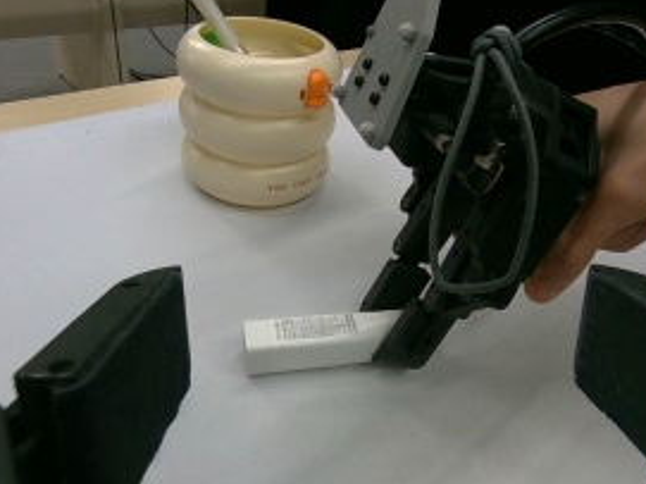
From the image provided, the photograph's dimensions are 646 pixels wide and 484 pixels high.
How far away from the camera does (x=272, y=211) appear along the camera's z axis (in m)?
0.349

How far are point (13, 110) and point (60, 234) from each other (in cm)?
22.6

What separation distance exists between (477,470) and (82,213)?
26.6 centimetres

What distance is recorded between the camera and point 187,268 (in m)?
0.294

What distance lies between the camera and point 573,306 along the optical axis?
0.308 m

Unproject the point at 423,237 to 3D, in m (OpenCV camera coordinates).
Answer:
(0.049, -0.002, 0.248)

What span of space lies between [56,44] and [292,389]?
7.084ft

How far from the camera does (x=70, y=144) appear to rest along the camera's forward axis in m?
0.386

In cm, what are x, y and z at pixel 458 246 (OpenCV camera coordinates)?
(5.5, 0.2, 20.6)

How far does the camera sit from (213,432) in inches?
8.47

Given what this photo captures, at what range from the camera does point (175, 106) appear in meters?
0.459

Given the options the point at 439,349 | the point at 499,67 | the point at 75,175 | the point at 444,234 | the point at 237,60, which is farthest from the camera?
the point at 75,175

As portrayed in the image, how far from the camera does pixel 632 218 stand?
0.203 metres

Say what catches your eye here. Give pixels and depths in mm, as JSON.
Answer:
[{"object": "stick", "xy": [308, 339], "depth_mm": 236}]

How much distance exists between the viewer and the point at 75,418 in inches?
2.51

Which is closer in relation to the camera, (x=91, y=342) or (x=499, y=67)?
(x=91, y=342)

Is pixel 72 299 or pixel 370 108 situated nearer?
pixel 370 108

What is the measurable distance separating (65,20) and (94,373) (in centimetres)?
173.8
